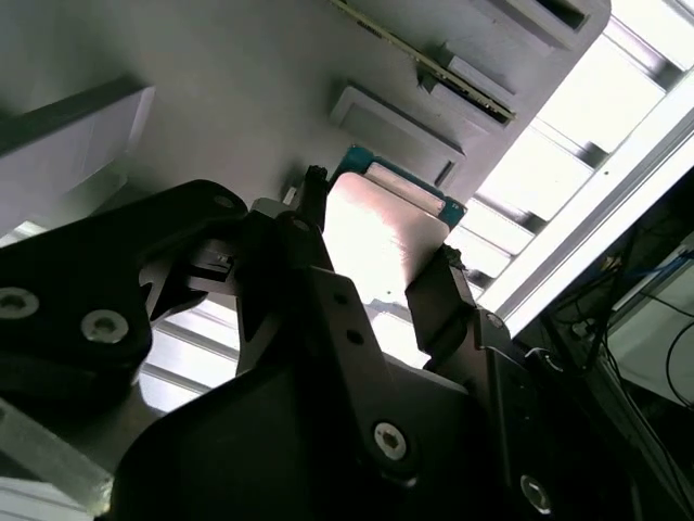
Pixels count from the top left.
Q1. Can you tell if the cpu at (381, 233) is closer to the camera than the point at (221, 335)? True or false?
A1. true

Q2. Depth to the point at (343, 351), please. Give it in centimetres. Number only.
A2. 7

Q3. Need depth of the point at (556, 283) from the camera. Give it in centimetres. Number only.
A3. 23

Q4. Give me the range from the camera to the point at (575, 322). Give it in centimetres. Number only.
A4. 121

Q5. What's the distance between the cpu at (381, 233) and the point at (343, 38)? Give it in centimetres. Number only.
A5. 8

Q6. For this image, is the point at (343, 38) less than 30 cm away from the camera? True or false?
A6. true

